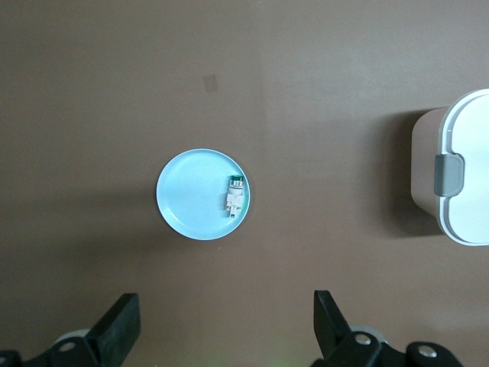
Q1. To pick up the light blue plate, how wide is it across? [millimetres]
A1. 187mm

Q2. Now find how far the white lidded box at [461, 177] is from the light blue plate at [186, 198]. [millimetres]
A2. 471mm

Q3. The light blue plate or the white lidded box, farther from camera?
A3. the light blue plate

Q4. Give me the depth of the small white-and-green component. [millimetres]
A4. 568mm

